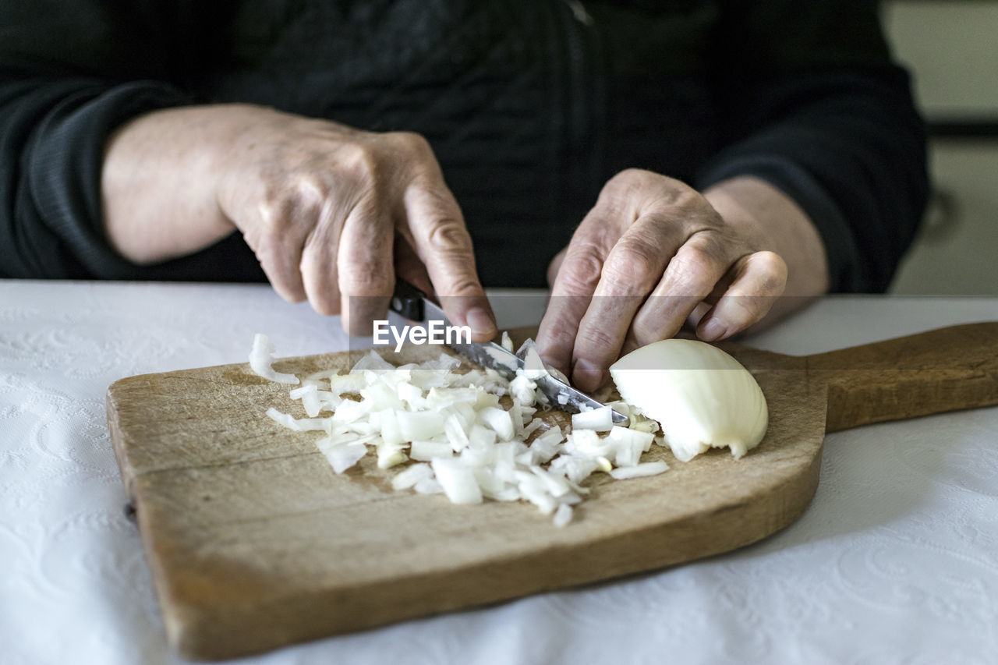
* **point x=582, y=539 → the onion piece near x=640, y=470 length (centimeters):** 4.8
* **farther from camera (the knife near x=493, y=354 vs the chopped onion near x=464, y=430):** knife
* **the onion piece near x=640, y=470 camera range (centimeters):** 36.9
